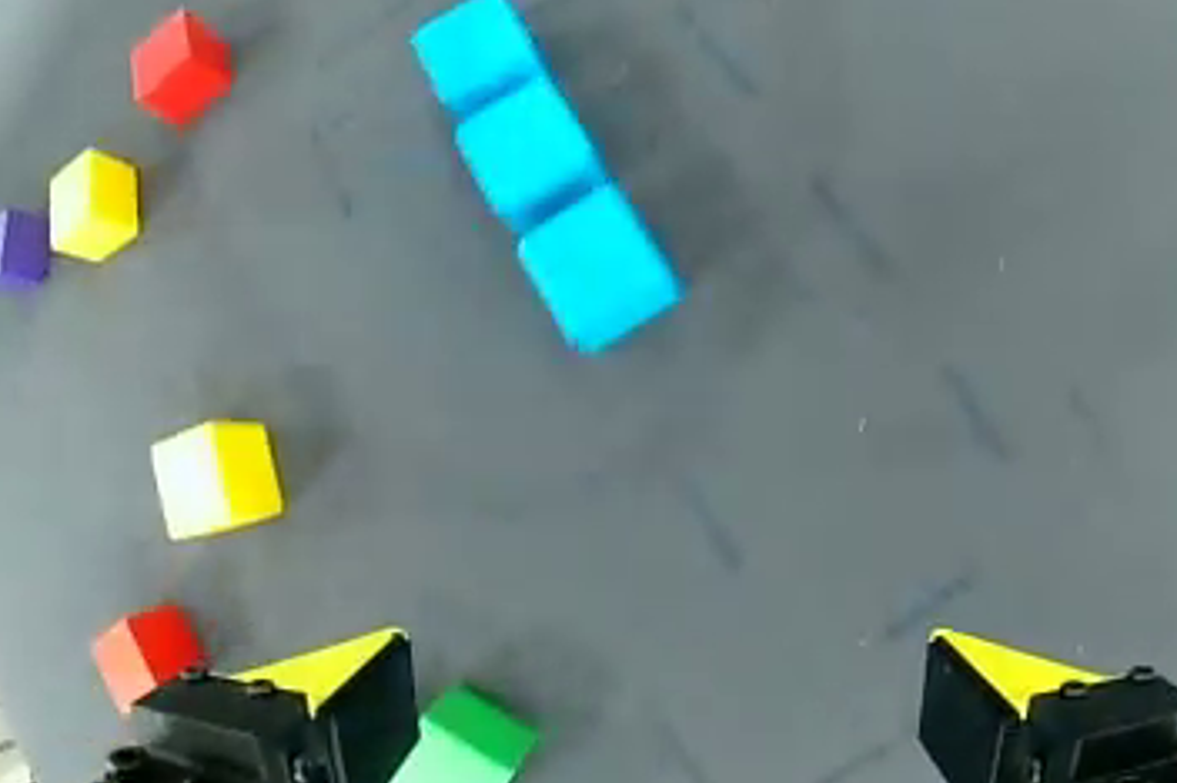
If a tool must reach the blue cube located at <600, 276> from the side not facing the yellow cube located at <215, 470>, is that right or left, from the camera's view?
A) right B) left
A
From the camera's view, which of left or right makes the statement 'the blue cube located at <600, 276> lies to the ___ of the red cube located at <185, 65>' untrue?
A) left B) right
A
Pushing the red cube located at <185, 65> leftward: does that bring it nearer the image centre?
A) no B) yes
A
